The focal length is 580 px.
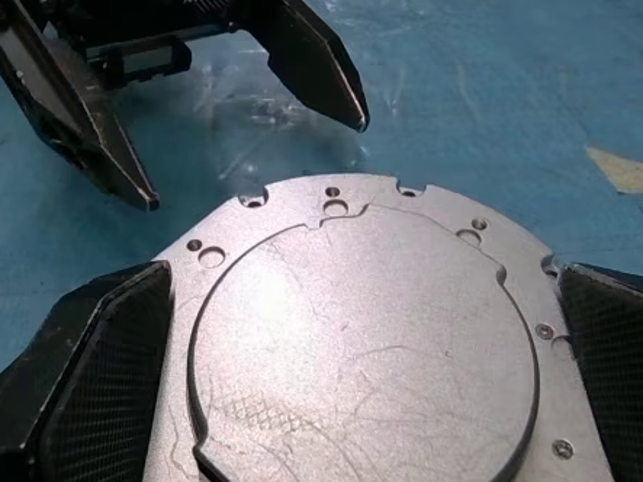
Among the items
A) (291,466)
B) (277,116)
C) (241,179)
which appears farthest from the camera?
(277,116)

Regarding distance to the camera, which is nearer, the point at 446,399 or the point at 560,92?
the point at 446,399

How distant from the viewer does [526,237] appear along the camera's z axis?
0.357ft

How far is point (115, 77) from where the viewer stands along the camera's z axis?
0.199 metres

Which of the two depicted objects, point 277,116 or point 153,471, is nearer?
point 153,471

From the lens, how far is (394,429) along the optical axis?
78 millimetres

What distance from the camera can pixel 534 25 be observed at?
0.321 m

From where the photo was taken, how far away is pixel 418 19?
0.316 metres

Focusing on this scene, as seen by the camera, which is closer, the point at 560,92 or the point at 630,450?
the point at 630,450

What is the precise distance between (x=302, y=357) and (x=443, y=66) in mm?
226

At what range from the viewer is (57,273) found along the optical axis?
16.3cm

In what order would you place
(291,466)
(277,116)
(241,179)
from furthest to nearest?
(277,116) → (241,179) → (291,466)

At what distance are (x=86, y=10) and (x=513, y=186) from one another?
161mm

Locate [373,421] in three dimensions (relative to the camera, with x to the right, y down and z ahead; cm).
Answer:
(0.7, 2.5, 7.9)

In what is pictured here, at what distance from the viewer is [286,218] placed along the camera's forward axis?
4.25 inches

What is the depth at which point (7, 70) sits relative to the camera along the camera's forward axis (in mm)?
149

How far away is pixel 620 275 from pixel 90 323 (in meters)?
0.079

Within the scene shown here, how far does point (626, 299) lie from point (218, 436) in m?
0.060

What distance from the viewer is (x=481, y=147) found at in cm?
22.8

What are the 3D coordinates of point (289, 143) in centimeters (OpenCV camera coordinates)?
(-1.3, -3.8, 22.1)

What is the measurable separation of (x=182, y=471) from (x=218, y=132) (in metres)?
0.165

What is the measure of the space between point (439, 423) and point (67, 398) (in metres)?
0.048

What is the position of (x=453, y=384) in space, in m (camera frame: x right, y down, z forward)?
(0.019, 0.021, 0.083)
